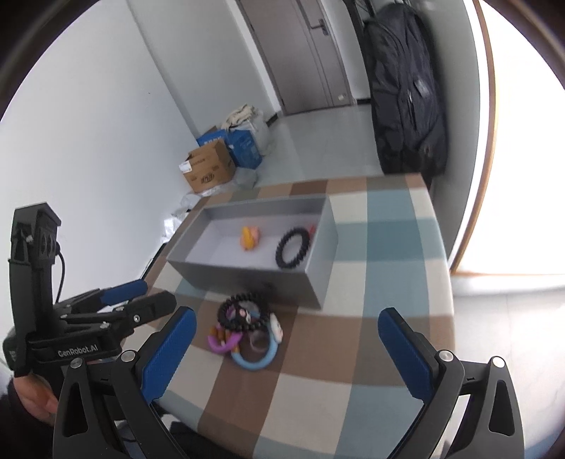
I want the one farther from the camera, the surface at [317, 184] or the surface at [217, 144].
the surface at [217, 144]

For this image, determine the depth of the surface at [363, 131]. Give it in cm.
142.7 centimetres

At what distance from the camera does the surface at [193, 152] appear (cm)?
117.1 centimetres

The surface at [217, 144] is how far from the surface at [193, 152] (cm)?
21.0 centimetres

Find the depth of the surface at [219, 258]. Give it in cm.
30.0 centimetres

The surface at [317, 184] and the surface at [298, 171]: distance (cm)?
97.7 centimetres

Compute the depth of the surface at [298, 171] in camera coordinates. Give it in cm.
126.4 centimetres

How far does the surface at [308, 230] lie from the point of view of this shot (cm)?
25.6 centimetres

